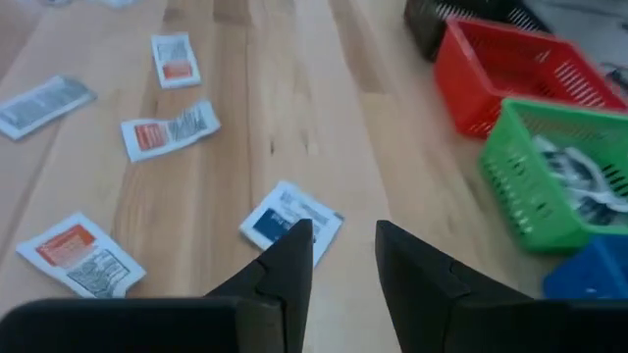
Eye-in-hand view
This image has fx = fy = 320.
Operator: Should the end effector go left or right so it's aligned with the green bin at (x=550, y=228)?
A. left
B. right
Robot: B
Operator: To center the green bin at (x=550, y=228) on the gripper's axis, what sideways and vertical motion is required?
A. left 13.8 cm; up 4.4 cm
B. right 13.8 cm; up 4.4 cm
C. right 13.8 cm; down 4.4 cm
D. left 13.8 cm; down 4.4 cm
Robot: C
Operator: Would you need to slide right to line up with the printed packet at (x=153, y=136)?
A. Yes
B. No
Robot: B
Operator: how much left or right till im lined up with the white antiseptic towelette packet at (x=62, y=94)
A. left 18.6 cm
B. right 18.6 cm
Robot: A
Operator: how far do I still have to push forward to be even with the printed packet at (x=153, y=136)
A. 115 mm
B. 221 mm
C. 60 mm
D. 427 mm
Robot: A
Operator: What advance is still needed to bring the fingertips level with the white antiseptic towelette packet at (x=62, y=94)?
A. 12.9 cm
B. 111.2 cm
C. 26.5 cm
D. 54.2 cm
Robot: A
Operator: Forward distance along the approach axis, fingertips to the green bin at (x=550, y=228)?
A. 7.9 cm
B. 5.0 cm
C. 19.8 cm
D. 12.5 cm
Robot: A
